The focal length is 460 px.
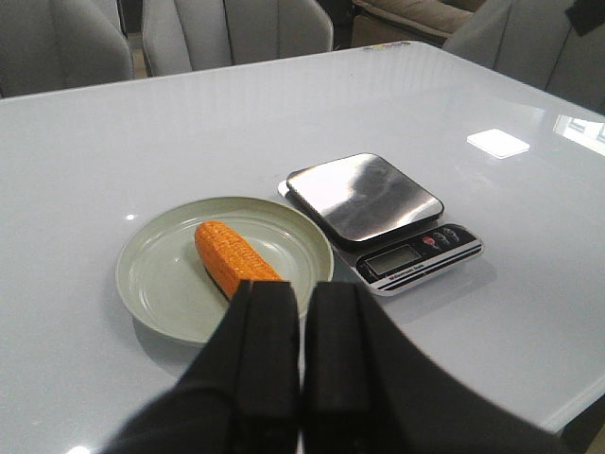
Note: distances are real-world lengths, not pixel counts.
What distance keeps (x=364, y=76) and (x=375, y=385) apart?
903mm

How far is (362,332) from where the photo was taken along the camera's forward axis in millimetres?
93

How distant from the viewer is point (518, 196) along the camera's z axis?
0.598 meters

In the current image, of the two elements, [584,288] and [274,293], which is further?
[584,288]

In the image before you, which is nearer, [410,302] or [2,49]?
[410,302]

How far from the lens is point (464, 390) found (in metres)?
0.072

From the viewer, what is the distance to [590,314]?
0.439 m

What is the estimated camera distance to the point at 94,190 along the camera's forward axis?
0.563m

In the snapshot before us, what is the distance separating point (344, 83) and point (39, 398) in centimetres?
71.5

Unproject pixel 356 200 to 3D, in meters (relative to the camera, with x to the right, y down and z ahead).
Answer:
(0.058, -0.005, 0.503)

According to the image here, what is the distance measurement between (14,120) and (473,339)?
69.3 cm

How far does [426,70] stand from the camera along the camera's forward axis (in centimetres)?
96.9

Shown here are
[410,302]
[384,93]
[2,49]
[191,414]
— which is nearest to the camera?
[191,414]

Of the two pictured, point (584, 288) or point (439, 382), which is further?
point (584, 288)

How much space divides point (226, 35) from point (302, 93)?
18.61 inches

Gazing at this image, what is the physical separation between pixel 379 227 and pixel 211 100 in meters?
0.449

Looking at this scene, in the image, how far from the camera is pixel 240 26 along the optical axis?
120.3cm

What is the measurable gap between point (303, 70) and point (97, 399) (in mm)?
742

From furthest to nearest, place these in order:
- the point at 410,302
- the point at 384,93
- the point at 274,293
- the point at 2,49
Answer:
1. the point at 2,49
2. the point at 384,93
3. the point at 410,302
4. the point at 274,293

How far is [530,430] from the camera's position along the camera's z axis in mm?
63

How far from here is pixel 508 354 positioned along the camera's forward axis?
39.8cm

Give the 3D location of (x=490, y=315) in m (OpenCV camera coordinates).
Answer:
(0.173, 0.101, 0.432)

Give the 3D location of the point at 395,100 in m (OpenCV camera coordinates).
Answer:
(0.165, -0.188, 0.832)
